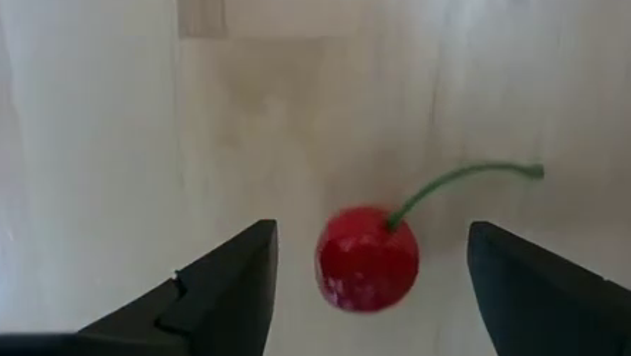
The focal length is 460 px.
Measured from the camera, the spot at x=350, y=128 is 137 mm away.
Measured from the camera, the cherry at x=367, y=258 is 122 mm away.
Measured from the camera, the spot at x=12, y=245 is 161 mm away.
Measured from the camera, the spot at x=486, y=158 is 134 mm away.
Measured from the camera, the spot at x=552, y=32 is 124 mm away.
